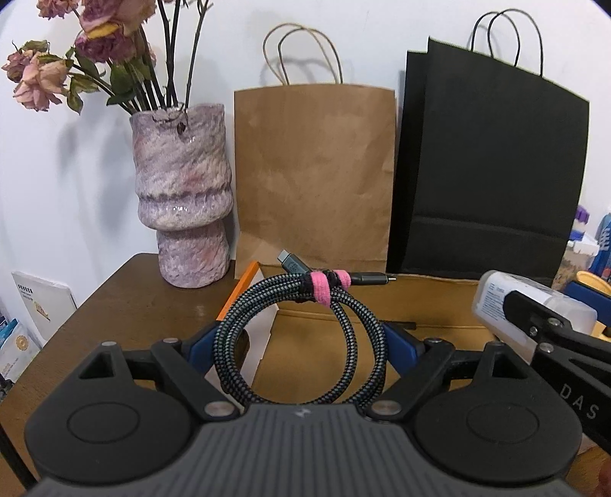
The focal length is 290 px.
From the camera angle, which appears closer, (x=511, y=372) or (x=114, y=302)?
(x=511, y=372)

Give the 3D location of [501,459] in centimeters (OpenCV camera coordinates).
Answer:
(3.8, 3.9, 3.4)

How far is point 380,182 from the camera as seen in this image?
1.086 ft

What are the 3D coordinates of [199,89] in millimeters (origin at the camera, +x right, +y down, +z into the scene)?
(-158, -249, 356)

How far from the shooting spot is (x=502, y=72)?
0.209 metres

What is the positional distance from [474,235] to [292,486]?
0.338 metres

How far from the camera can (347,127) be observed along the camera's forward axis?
310 millimetres

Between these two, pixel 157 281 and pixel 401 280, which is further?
pixel 157 281

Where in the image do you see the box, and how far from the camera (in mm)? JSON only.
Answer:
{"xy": [382, 302], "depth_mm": 316}

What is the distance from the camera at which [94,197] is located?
46.2cm

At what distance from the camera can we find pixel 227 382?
11.7cm

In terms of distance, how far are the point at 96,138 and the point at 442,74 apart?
0.568 meters

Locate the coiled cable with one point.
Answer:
(302, 340)

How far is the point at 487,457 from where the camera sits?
36 mm

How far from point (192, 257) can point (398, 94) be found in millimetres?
360

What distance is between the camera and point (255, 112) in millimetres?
330

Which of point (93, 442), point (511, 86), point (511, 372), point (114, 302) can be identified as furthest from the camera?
point (114, 302)

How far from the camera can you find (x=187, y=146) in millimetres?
286

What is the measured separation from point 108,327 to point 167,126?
0.842 ft
